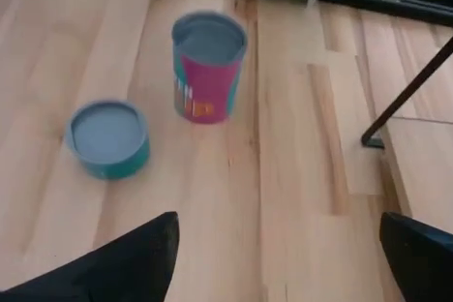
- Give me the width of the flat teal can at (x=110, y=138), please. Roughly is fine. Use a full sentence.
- Edge to edge, the flat teal can at (x=110, y=138) spans 6cm.
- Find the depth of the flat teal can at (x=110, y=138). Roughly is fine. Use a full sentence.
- The depth at the flat teal can at (x=110, y=138) is 27cm.
